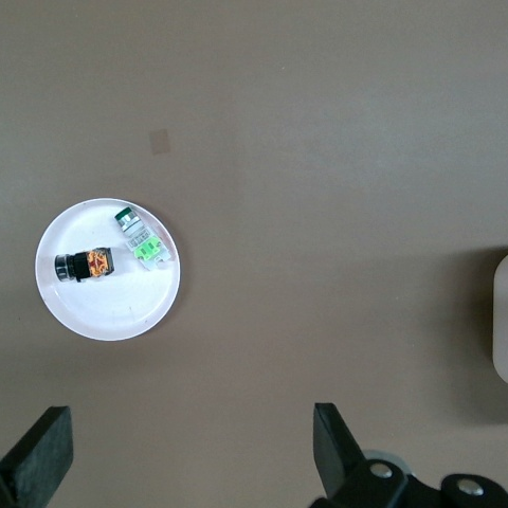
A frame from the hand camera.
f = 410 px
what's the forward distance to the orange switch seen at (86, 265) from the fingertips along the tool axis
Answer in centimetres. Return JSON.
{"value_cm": 35.0}
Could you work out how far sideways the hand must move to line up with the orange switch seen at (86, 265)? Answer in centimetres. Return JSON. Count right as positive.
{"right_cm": -15.9}
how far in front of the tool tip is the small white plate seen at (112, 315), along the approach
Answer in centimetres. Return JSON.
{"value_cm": 38.2}
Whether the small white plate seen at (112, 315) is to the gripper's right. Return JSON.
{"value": false}
